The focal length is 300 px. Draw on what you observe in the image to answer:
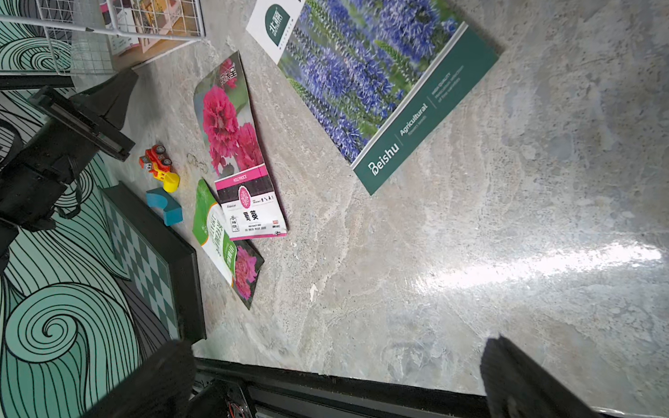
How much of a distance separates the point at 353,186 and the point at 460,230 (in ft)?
0.265

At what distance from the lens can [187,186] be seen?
0.440m

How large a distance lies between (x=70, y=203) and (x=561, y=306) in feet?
3.030

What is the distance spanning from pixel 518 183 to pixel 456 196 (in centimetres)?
3.3

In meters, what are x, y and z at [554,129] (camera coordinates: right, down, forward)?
(0.105, -0.036, 0.144)

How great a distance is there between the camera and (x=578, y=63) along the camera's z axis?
13.1 cm

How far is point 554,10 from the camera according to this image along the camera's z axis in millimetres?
129

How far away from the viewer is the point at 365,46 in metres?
0.190

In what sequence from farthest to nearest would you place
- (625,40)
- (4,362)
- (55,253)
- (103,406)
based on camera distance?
(55,253) > (4,362) > (625,40) > (103,406)

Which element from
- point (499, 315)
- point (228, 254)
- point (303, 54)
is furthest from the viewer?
point (228, 254)

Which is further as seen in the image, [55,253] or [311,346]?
[55,253]

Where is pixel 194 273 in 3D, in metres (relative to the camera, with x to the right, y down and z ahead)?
(-0.226, 0.096, 0.498)

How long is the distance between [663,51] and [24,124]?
103.4 centimetres

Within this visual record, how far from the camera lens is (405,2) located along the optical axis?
166 millimetres

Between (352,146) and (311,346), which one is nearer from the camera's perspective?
(352,146)

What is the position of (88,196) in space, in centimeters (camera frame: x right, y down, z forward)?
(-60.1, -3.1, 73.6)

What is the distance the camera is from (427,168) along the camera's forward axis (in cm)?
19.1

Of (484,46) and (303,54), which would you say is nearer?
(484,46)

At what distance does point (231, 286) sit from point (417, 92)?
0.363 m

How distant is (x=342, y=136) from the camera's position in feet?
0.730

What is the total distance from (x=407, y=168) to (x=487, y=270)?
0.075m

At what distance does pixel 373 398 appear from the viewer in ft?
0.958

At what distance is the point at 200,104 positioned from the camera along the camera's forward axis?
335 millimetres
